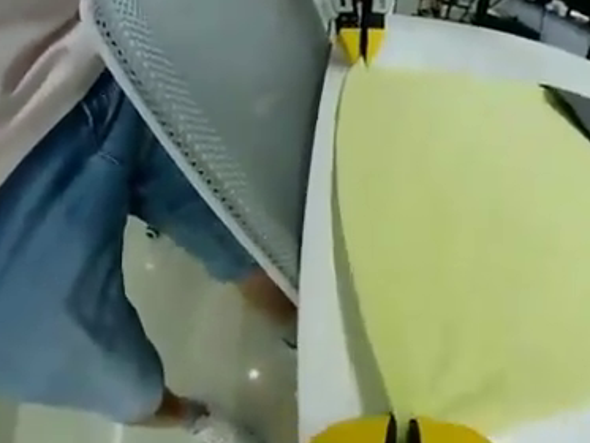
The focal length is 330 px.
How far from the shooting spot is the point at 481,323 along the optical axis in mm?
127

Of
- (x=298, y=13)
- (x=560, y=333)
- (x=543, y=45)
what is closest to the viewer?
(x=560, y=333)

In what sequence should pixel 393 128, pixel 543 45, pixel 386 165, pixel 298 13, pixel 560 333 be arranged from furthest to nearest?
pixel 543 45
pixel 298 13
pixel 393 128
pixel 386 165
pixel 560 333

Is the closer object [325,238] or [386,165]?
[325,238]

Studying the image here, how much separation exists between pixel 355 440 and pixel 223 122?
144mm

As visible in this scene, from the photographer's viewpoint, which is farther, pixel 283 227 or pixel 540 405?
pixel 283 227

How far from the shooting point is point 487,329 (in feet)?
0.41

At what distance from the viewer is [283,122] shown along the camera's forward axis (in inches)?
9.11

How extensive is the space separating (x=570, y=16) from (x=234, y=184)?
3023 millimetres

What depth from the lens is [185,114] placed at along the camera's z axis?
131mm

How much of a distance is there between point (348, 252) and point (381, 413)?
82 mm

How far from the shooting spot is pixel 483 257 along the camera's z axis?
0.503 feet

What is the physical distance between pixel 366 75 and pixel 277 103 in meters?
0.15

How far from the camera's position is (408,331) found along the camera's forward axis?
0.13 meters

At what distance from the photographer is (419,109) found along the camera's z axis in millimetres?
270

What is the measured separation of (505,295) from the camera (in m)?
0.14

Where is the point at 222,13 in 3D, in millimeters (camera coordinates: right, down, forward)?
(-56, -130, 180)

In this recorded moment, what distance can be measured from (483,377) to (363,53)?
0.35 meters

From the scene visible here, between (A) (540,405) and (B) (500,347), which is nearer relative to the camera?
(A) (540,405)

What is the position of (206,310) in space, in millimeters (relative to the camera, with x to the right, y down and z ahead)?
(-318, 292, 1108)

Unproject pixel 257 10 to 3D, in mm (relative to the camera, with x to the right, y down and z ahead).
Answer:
(-44, -171, 236)

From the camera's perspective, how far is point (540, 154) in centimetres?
21.8

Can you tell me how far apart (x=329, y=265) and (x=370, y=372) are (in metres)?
0.06
